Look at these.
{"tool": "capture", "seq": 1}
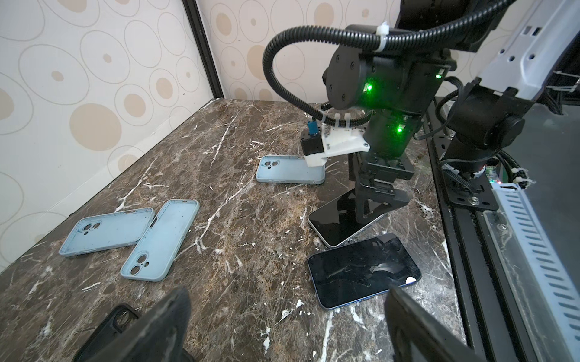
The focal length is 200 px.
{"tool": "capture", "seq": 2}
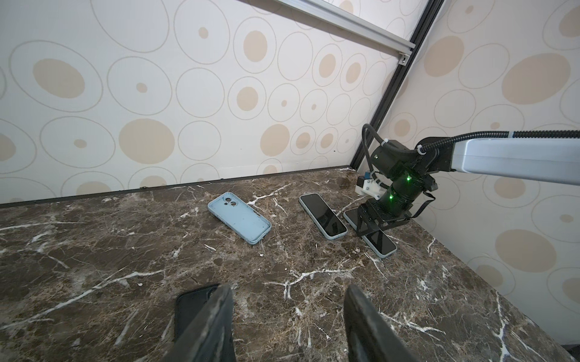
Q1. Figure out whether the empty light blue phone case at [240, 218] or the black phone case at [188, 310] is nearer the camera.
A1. black phone case

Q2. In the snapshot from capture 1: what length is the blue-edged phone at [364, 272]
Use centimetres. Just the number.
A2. 14.6

